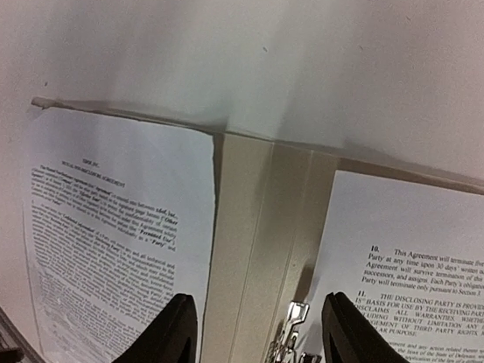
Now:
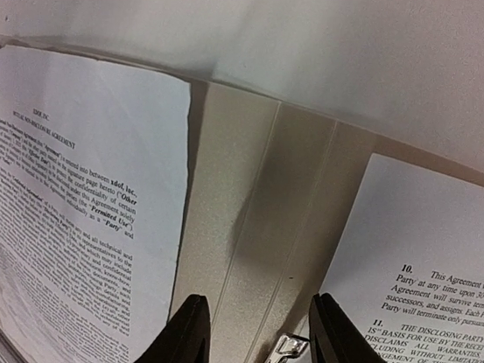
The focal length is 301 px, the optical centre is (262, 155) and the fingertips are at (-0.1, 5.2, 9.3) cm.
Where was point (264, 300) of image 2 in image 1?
[276, 284]
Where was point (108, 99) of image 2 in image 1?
[151, 149]
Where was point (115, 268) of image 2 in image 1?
[160, 277]
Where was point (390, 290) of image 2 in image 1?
[366, 266]
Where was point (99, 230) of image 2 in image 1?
[146, 248]
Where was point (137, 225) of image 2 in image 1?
[178, 240]
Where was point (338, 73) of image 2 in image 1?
[312, 119]
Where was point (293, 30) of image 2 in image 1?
[278, 92]
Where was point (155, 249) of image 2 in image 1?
[193, 257]
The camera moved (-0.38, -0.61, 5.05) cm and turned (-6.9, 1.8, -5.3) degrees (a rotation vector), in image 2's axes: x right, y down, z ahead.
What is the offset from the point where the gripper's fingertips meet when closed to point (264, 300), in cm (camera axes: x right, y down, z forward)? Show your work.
In image 1: (276, 284)
Lens distortion: large, but it mostly cancels out here
Corrected for the turn = (276, 284) rotated by (6.9, -1.8, 5.3) degrees = (256, 243)
Shift in y = 243 - 300 = -57 px
Pixels from centre = 243 - 155 = 88 px
Depth = (focal length * move down - pixels from centre * move ahead) / shift = (301 * (-0.61) - 88 * 5.05) / (-57) = (-183.61 - 444.4) / (-57) = -628.01 / (-57) = 11.0 cm
Right of the camera: about 0.1 cm
Down from the camera: about 5.7 cm
Offset = (right, down, depth) - fingertips = (0.1, 5.7, 11.0) - (-0.1, 5.2, 9.3) = (0.2, 0.5, 1.7) cm
If I closed now, would that point be between the fingertips? maybe
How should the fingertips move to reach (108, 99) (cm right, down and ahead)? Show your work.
In image 1: (151, 149)
Lens distortion: too large to triangulate
Depth: about 12.1 cm
Right of the camera: about -6.9 cm
Down from the camera: about -2.5 cm
Offset = (right, down, depth) - fingertips = (-6.9, -2.5, 12.1) - (-0.1, 5.2, 9.3) = (-6.8, -7.7, 2.8) cm
If I closed now, would that point be between the fingertips? no
